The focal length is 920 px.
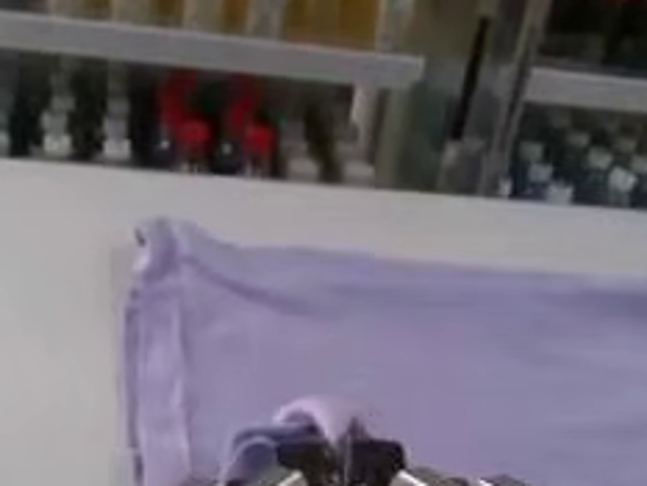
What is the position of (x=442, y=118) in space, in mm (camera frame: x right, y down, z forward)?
(131, -138, 1023)

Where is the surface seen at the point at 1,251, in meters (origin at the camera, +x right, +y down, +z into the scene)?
(-0.141, 0.004, 0.394)

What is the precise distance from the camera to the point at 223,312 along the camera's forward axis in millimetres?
385

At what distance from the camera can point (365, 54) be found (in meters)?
1.023

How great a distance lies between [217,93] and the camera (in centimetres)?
117.2

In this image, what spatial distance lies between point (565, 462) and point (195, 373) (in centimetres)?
14.1

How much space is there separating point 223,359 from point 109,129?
2.544 ft

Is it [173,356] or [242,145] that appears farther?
[242,145]

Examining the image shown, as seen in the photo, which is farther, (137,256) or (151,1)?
(151,1)

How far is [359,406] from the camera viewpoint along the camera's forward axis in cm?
35.0

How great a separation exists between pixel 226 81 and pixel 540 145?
0.444 m

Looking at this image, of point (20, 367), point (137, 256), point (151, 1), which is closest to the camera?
point (20, 367)

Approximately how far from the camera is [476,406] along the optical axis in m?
0.364

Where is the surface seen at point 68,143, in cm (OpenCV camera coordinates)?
(-29.1, -11.3, 102.6)

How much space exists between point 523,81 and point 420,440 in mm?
710

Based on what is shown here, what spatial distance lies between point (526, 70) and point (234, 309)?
2.203 ft

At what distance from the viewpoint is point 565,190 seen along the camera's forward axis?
1181 mm

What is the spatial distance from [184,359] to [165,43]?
684 millimetres

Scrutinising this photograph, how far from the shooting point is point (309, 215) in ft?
1.569

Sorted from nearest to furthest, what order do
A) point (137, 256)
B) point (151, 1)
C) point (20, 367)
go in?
point (20, 367), point (137, 256), point (151, 1)

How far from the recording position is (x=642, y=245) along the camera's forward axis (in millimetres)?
521

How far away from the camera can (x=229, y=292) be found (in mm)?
398
